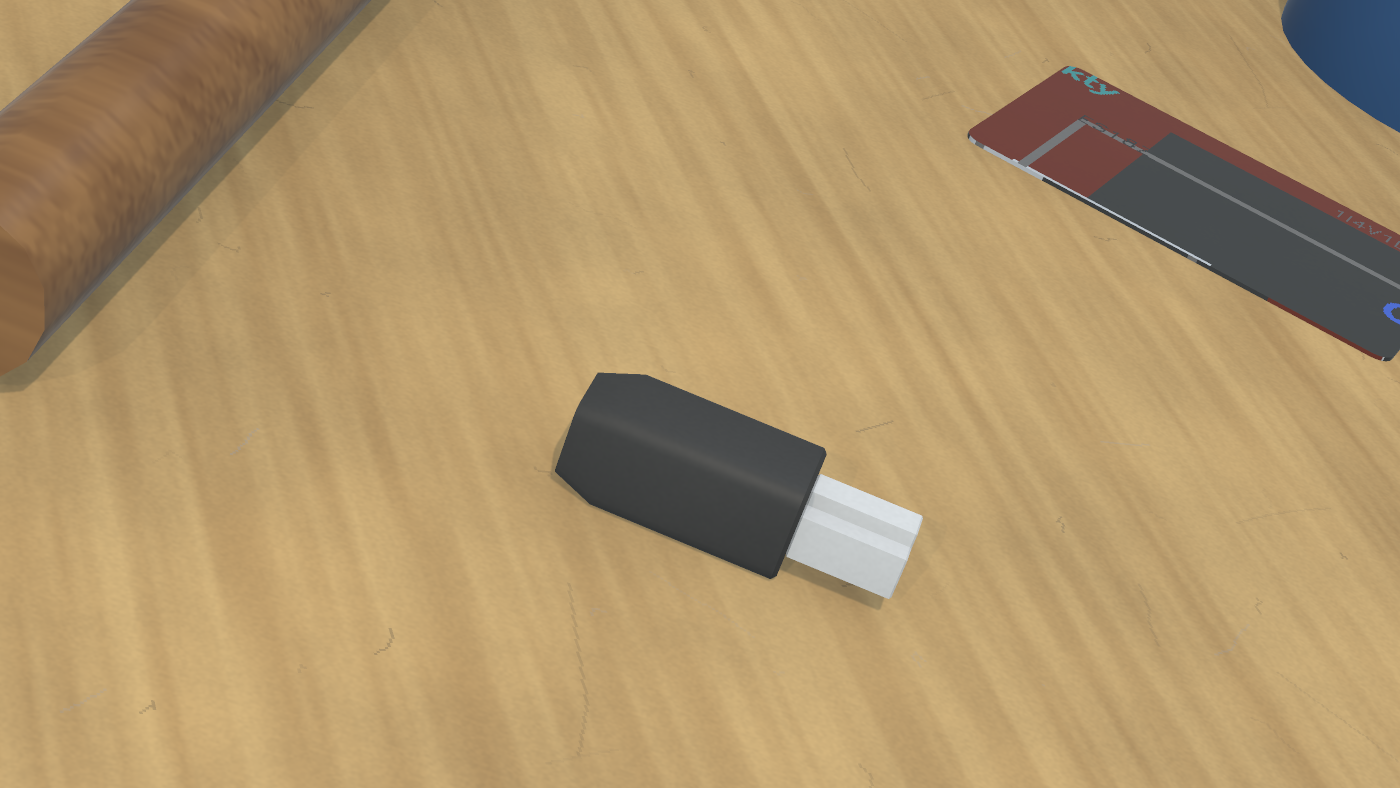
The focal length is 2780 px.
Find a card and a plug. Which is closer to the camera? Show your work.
Card: pixel (1207, 204), depth ≈ 51.2 cm
Plug: pixel (728, 484), depth ≈ 36.1 cm
Compare the depths: 36.1 < 51.2
Answer: plug
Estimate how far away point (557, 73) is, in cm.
47.5
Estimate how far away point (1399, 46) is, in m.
0.571
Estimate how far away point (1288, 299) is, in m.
0.489
